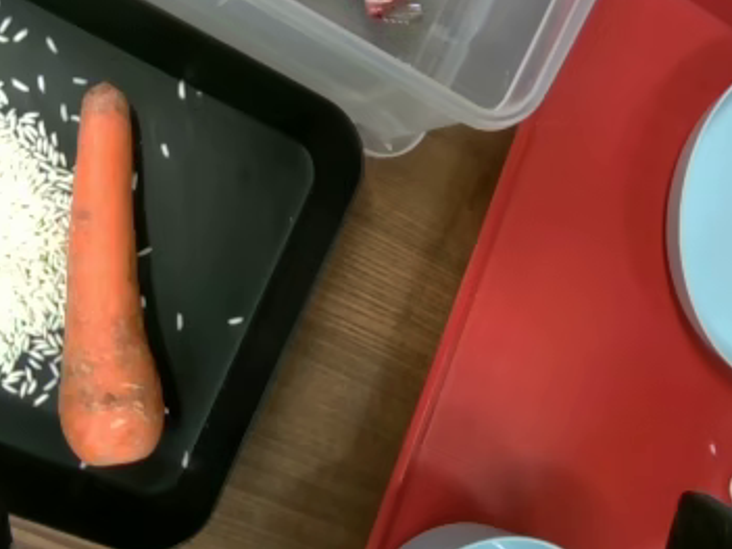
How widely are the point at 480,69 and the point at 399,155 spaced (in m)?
0.052

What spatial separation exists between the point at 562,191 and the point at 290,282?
0.147 m

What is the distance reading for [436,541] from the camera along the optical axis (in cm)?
30.9

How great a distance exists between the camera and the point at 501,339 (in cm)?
33.2

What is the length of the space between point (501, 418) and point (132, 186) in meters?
0.203

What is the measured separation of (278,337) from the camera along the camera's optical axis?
10.89 inches

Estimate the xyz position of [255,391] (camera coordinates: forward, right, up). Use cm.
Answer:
(27.5, -4.5, -4.8)

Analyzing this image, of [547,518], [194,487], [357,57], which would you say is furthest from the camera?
[547,518]

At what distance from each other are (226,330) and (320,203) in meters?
0.068

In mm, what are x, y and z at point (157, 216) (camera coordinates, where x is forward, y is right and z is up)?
(280, -87, 24)

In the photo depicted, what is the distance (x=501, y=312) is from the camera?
13.06 inches

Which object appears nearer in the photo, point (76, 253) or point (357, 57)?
point (357, 57)

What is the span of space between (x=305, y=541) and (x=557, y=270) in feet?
0.585

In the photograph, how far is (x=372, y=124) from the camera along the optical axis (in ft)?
0.963

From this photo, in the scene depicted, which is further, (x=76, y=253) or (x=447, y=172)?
(x=447, y=172)

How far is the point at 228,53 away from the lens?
25.7 cm

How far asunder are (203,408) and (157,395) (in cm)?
3.8

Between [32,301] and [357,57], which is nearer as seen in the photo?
[357,57]

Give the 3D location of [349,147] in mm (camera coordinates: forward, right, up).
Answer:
(271, -7, 51)

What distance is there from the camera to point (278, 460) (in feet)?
0.993

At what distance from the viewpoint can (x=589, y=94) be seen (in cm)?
34.2

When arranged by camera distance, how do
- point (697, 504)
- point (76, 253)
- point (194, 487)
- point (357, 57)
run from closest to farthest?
point (697, 504)
point (357, 57)
point (76, 253)
point (194, 487)

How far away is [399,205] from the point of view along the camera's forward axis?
31.6 centimetres
